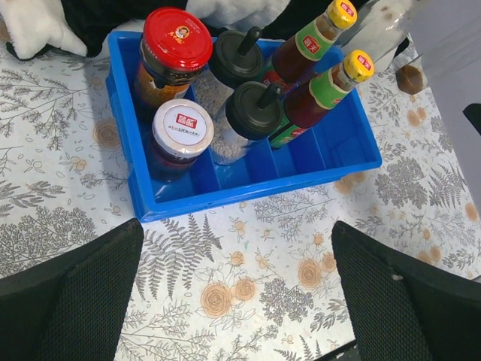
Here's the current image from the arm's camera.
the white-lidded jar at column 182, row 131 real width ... 6 cm.
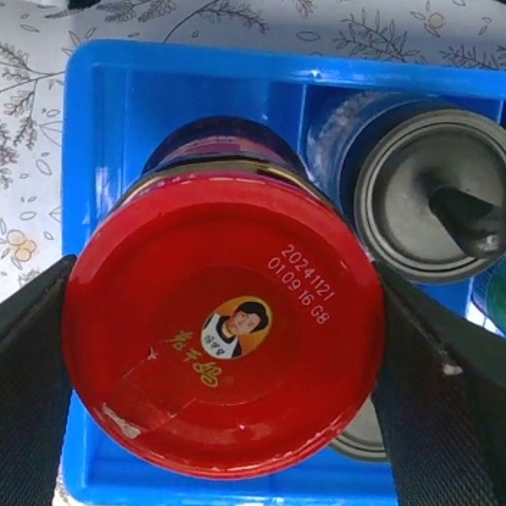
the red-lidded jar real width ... 6 cm.
